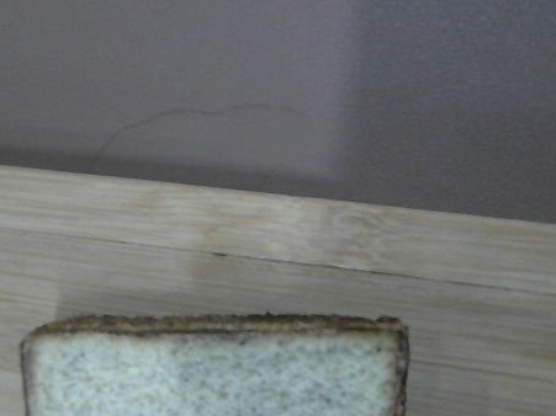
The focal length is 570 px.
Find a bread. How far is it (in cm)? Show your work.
Location: (200, 410)
Edge pixels: (26, 409), (403, 409)
Apparent size = 403 - 26 = 377 px
Real size ≈ 9.6 cm
Distance = focal length * real size / apparent size = 570 * 9.6 / 377 = 14.5 cm
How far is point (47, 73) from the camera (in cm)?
19.5
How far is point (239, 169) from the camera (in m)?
0.182
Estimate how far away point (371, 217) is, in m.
0.157
